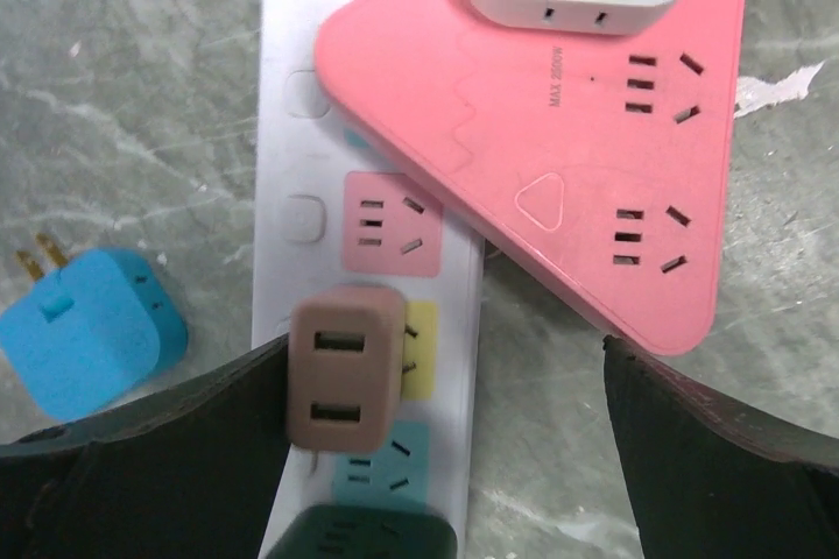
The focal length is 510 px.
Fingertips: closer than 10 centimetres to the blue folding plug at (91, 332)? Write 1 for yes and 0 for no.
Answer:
0
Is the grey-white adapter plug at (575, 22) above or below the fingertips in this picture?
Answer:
Above.
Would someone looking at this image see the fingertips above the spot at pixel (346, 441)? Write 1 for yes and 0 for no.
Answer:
1.
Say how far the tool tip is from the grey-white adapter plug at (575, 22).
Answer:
9.1 centimetres.
